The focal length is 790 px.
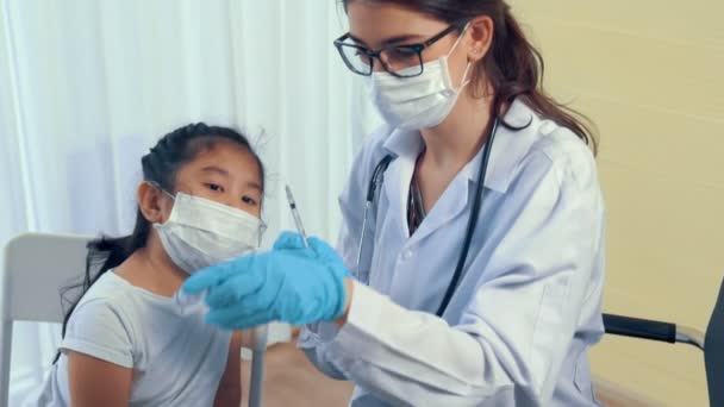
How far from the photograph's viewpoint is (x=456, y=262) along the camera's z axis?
1166 mm

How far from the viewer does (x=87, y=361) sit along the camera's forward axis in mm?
1165

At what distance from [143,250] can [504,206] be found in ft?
1.95

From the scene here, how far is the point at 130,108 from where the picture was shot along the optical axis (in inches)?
76.5

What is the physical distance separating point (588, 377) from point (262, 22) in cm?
133

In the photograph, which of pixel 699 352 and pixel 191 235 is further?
pixel 699 352

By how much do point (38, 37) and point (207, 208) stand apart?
0.82m

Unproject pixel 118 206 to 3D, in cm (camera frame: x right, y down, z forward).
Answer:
(-62, 1, 199)

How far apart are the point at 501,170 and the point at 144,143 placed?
3.73ft

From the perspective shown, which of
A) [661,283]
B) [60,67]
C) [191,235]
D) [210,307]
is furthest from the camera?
[661,283]

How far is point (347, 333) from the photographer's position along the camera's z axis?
89 centimetres

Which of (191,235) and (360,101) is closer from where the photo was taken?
(191,235)

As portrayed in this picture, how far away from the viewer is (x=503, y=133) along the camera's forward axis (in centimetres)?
117

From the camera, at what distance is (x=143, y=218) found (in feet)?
4.30

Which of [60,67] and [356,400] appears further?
[60,67]

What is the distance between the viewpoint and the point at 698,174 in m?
1.99

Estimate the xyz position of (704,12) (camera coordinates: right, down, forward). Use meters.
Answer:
(0.82, -0.46, 1.88)

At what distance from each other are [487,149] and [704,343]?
0.56 meters

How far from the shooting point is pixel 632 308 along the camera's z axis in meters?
2.20

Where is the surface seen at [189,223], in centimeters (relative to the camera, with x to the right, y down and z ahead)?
(-27, 3, 122)

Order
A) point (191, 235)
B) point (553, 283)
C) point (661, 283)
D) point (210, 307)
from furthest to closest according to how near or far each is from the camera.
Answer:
point (661, 283) > point (191, 235) > point (553, 283) > point (210, 307)

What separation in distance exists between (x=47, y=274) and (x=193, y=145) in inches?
14.7

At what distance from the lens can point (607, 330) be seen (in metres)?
1.40
